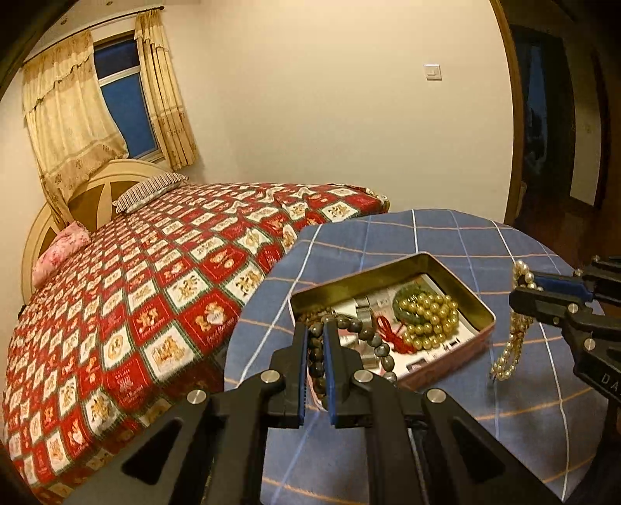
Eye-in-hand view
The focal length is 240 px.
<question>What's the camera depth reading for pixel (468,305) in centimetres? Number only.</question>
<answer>24.0</answer>
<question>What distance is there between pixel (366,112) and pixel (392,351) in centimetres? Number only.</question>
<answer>145.8</answer>
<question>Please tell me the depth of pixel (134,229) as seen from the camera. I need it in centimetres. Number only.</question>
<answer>91.7</answer>
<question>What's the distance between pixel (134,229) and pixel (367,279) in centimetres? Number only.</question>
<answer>114.0</answer>
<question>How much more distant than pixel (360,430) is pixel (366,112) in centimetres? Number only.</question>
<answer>104.6</answer>
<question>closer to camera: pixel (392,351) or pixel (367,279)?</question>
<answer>pixel (392,351)</answer>
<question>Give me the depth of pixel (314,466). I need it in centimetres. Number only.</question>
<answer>15.1</answer>
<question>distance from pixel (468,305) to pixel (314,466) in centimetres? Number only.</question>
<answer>23.9</answer>
